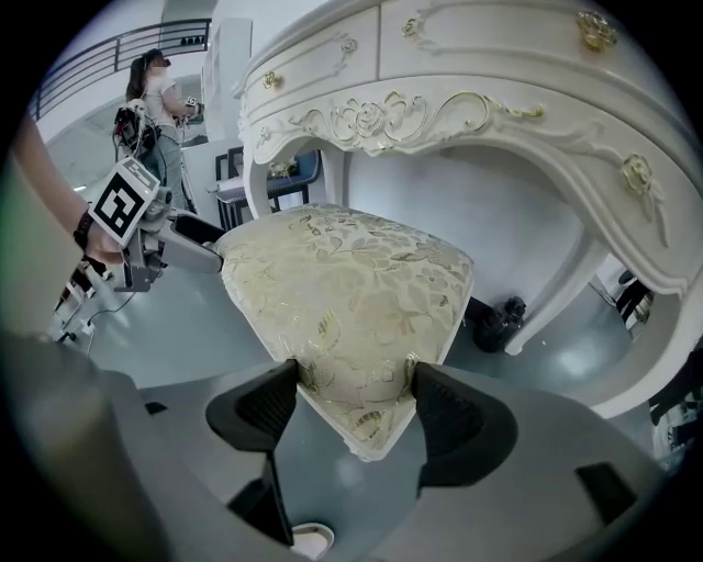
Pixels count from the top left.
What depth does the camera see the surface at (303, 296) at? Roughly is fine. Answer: 110 millimetres
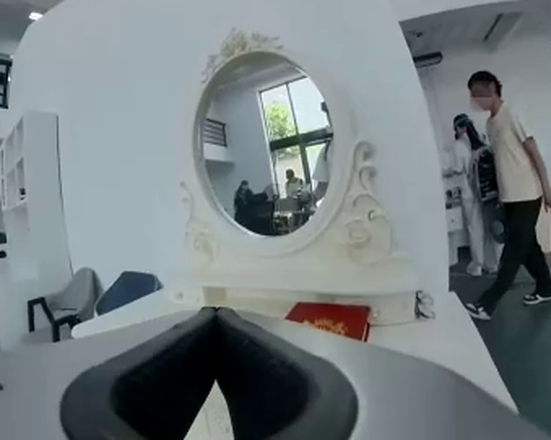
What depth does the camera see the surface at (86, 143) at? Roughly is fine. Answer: 1073 millimetres
